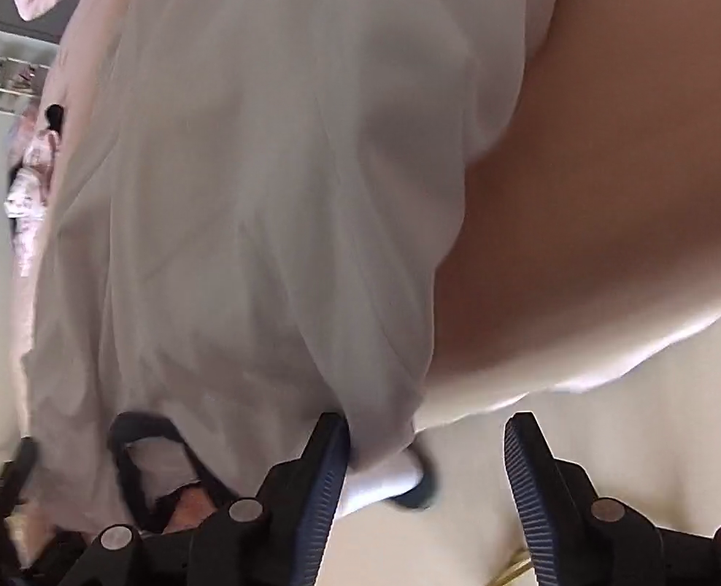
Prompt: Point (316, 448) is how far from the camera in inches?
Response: 3.8 in

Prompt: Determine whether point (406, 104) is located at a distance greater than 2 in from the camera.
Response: yes

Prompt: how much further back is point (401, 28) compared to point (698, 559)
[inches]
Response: 1.6 in

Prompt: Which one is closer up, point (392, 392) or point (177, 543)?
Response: point (177, 543)

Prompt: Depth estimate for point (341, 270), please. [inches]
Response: 4.3 in

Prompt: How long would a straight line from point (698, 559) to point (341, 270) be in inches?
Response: 3.9 in

